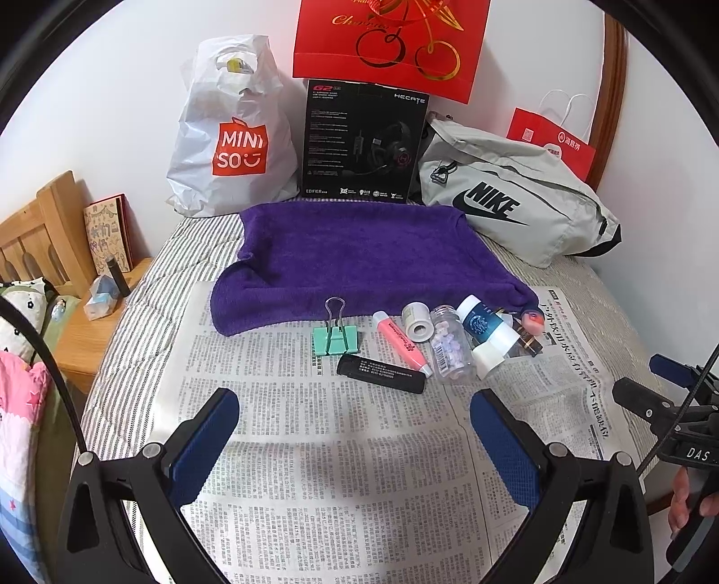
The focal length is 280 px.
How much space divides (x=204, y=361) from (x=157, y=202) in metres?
0.553

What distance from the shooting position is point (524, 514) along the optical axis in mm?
155

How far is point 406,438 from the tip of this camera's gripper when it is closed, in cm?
10.7

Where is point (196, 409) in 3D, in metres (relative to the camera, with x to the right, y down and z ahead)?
(-0.137, 0.084, 0.198)

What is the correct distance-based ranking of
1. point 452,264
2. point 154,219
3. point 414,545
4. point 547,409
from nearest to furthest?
point 414,545 → point 547,409 → point 452,264 → point 154,219

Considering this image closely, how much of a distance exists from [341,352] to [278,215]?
0.248 metres

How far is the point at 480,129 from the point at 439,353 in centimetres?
54.2

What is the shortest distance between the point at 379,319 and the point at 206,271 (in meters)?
0.235

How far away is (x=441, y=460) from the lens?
18.8cm

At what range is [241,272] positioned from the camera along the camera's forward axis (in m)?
0.269

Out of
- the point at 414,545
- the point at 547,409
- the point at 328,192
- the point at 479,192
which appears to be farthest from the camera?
the point at 328,192

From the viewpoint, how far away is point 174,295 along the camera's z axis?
0.956 feet

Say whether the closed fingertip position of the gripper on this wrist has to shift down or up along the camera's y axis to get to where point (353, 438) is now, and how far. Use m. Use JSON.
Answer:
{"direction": "down", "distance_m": 0.065}

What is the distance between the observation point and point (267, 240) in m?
0.356

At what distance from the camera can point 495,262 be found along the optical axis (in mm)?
351

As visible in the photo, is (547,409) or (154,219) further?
(154,219)

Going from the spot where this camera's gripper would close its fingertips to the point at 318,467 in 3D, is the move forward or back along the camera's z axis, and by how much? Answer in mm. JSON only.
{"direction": "forward", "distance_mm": 47}

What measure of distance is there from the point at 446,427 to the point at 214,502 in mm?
198

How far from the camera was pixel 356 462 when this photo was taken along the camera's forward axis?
0.183 m

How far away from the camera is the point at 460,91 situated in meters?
0.346

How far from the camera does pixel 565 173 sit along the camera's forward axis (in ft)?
1.118

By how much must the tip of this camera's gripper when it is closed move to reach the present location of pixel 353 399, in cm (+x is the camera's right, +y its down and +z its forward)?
(-0.1, 4.1, 10.0)

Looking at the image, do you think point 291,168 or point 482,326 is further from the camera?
point 291,168

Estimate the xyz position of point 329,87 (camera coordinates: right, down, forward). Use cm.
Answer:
(-4.3, -36.8, 34.1)

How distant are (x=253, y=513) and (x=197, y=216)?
0.463m

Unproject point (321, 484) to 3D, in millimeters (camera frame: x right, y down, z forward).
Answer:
(-24, 124, 169)

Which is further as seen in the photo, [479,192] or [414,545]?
[479,192]
